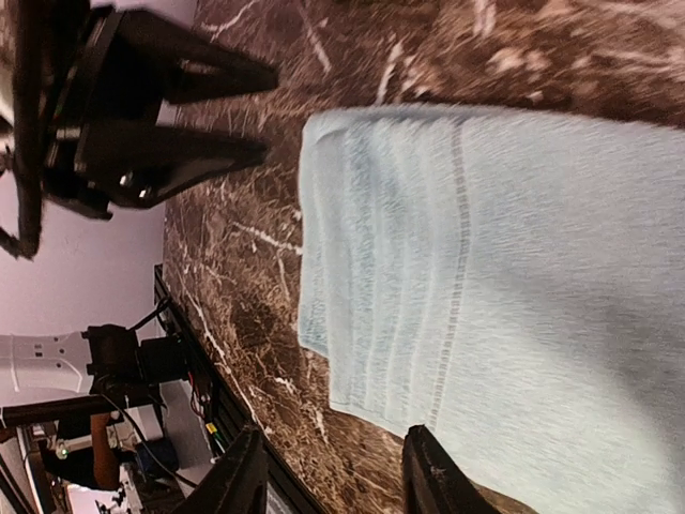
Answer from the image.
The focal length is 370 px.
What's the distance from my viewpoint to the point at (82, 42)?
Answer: Roughly 4.8 inches
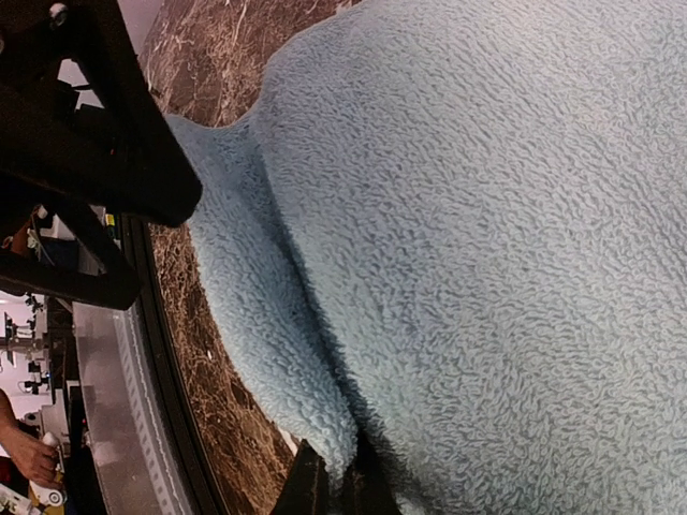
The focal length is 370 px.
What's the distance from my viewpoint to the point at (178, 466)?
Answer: Roughly 8.0 inches
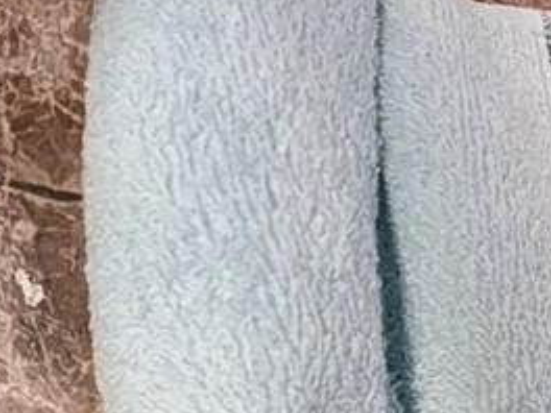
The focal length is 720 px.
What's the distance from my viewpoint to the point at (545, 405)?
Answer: Roughly 4.6 inches
